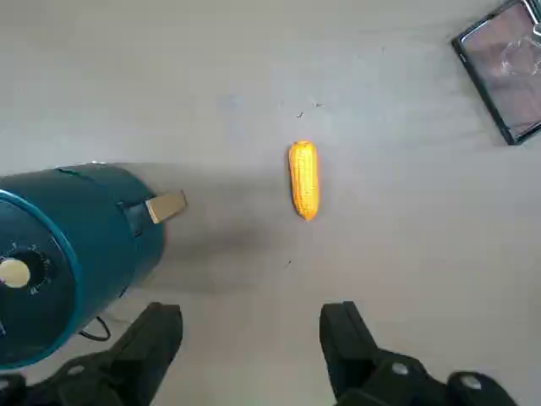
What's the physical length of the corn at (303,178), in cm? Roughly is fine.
I make the corn at (303,178) about 13cm.

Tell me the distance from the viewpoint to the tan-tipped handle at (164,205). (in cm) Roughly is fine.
It's 50cm away.

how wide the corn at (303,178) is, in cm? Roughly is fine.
About 5cm across.

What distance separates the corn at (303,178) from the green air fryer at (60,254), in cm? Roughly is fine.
It's about 35cm.

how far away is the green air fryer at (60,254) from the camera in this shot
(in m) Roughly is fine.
0.36m.

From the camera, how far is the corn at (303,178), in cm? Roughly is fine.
Depth: 54cm.

